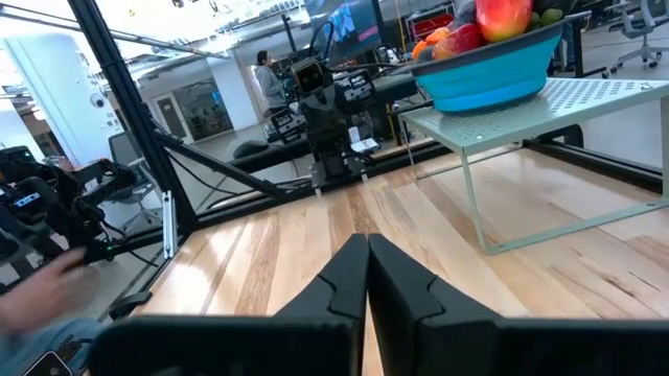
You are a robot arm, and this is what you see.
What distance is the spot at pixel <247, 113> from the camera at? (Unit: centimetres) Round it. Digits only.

411

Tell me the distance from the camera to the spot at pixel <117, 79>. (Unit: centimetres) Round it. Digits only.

68

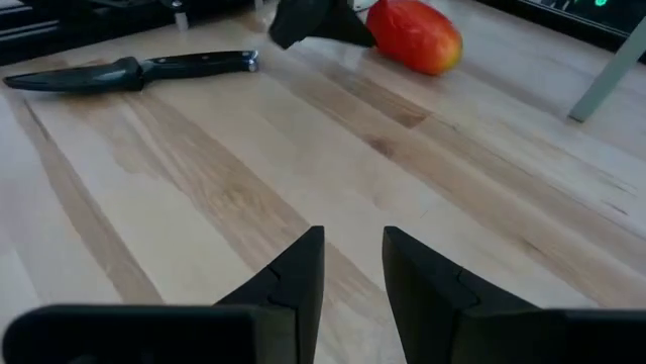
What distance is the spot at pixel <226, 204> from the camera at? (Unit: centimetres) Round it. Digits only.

21

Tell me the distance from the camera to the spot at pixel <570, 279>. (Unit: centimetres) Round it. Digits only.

20

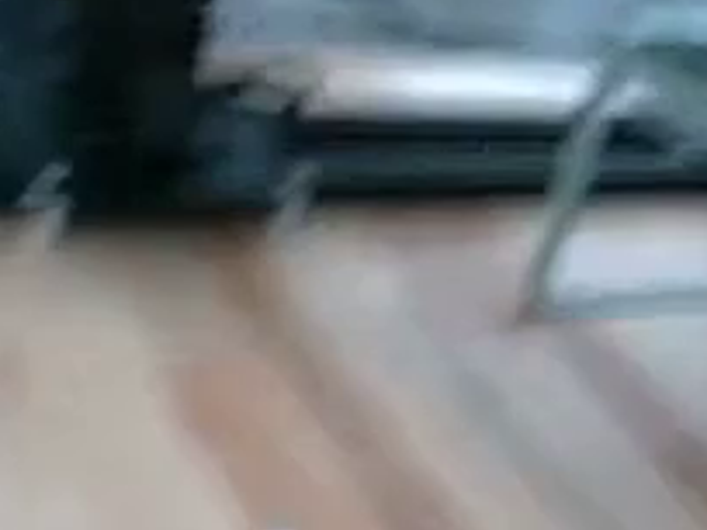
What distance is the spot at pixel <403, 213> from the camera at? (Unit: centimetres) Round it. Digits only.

56

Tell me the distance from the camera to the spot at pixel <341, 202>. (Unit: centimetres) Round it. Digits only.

56

